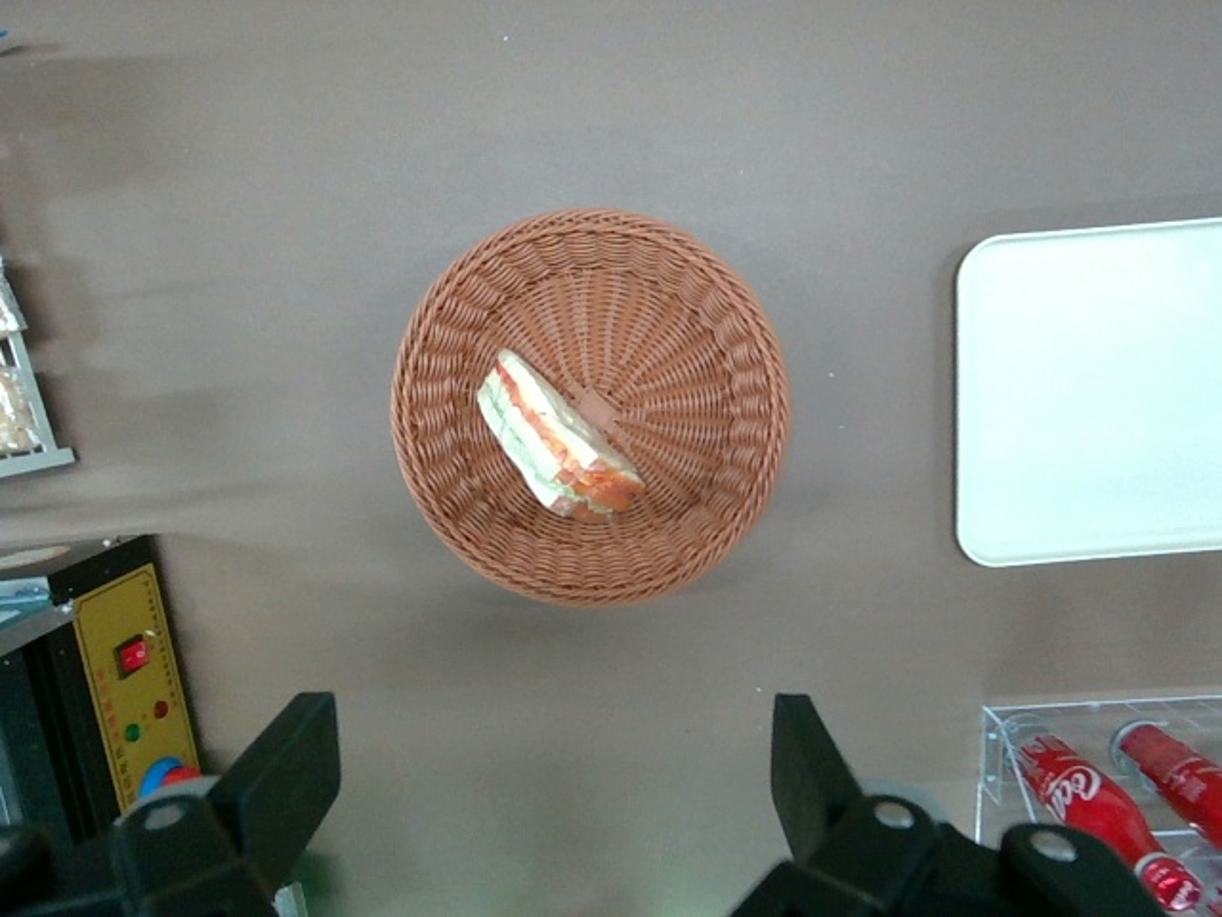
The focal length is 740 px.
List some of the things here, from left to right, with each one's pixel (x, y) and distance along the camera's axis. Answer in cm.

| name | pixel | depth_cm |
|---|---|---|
| clear plastic package | [12, 321] | 57.1 |
| gray rack | [14, 354] | 58.2 |
| clear plastic package | [18, 419] | 58.2 |
| black and yellow machine | [96, 717] | 54.4 |
| wrapped sandwich | [562, 459] | 48.5 |
| brown wicker basket | [640, 323] | 57.5 |
| red cola bottle | [1075, 791] | 56.6 |
| white tray | [1089, 363] | 59.0 |
| red cola bottle | [1190, 782] | 56.8 |

